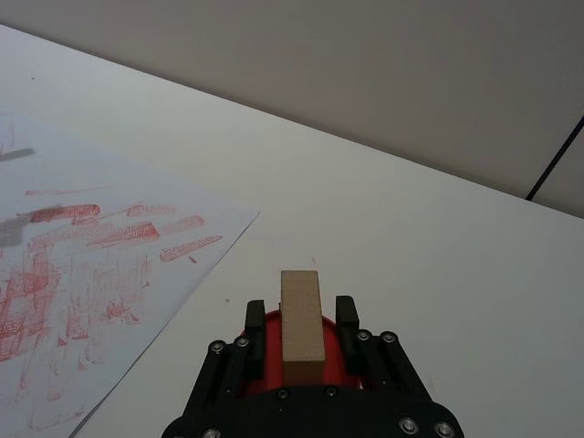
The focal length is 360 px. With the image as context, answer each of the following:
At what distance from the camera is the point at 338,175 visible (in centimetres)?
32.1

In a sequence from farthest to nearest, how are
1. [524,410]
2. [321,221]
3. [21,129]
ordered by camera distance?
1. [21,129]
2. [321,221]
3. [524,410]

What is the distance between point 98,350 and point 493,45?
354mm

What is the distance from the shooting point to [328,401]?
105 mm

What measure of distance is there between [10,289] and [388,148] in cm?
33.0

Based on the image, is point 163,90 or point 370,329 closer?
point 370,329

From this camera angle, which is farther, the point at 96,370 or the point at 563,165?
the point at 563,165

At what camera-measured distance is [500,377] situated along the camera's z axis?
7.87 inches

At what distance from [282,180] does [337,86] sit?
0.12 meters

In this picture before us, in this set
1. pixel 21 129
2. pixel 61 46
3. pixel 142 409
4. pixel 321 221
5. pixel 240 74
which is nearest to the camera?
pixel 142 409

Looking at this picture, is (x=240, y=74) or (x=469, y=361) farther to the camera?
(x=240, y=74)

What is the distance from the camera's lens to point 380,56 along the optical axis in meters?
0.33

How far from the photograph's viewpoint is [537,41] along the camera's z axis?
0.28 metres

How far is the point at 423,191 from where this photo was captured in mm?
320

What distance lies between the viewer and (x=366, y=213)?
28.9 cm

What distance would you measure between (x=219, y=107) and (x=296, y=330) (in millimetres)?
306

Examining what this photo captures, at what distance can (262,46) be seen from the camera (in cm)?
36.5

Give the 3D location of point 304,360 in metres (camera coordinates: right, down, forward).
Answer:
(0.004, 0.055, 0.140)

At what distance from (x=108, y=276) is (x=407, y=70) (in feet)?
0.97

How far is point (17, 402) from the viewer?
16.0 cm

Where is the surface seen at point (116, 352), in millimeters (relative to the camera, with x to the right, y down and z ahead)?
(-91, 69, 182)

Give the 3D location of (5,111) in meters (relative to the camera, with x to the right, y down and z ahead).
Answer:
(-0.269, -0.100, 0.332)

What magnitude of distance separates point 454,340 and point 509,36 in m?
0.24
